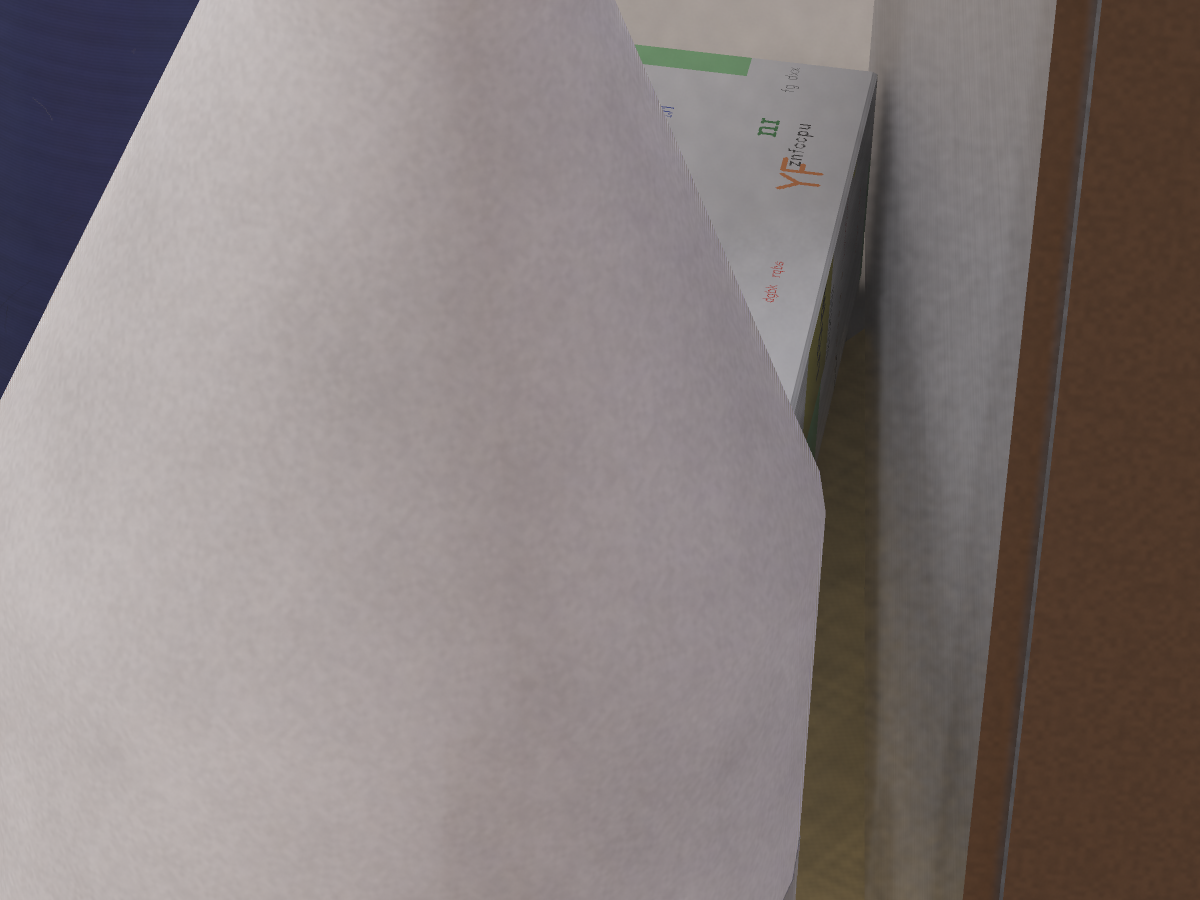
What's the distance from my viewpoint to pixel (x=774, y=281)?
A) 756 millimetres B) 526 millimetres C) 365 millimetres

A

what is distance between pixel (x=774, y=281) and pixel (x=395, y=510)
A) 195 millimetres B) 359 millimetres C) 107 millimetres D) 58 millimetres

B

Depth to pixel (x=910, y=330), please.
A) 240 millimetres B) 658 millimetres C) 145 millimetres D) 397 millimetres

B

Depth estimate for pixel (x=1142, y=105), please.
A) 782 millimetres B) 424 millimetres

B

